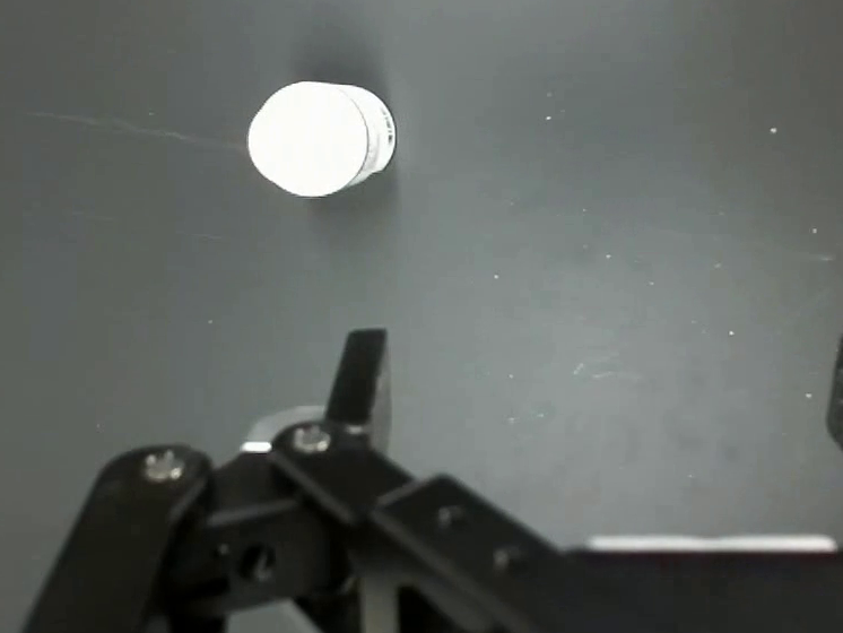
Grasp planning: width of the bottle?
Answer: The bottle: about 0.058 m.
